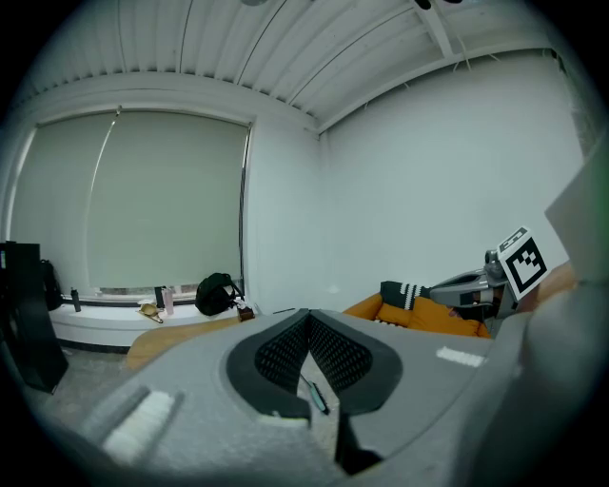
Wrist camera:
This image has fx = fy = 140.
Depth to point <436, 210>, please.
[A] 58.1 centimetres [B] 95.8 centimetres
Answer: [B] 95.8 centimetres
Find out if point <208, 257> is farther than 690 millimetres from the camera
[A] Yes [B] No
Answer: [A] Yes
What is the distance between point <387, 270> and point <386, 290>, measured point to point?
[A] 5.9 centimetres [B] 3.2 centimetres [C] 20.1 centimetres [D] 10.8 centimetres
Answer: [C] 20.1 centimetres
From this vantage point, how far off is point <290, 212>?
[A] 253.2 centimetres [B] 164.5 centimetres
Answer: [B] 164.5 centimetres
